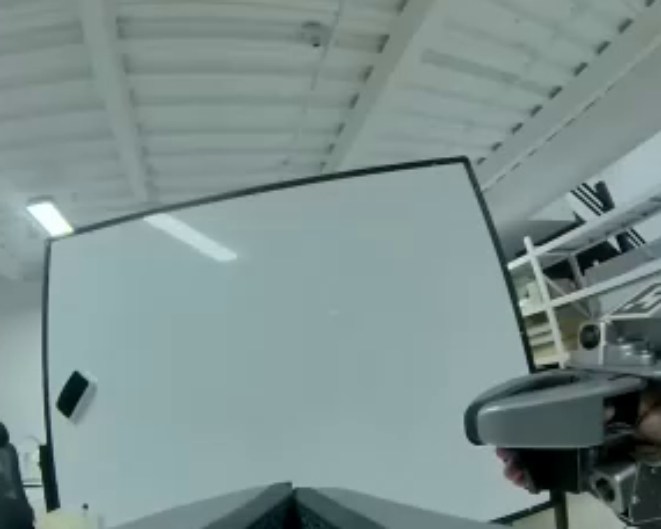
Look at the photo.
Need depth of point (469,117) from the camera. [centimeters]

272

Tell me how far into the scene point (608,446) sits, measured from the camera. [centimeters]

18

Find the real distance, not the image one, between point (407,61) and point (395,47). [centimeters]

10

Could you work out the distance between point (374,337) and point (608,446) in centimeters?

61

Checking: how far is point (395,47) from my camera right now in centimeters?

187

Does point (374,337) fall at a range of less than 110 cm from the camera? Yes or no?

Yes.

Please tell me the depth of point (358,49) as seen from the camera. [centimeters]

194

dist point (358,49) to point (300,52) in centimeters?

34

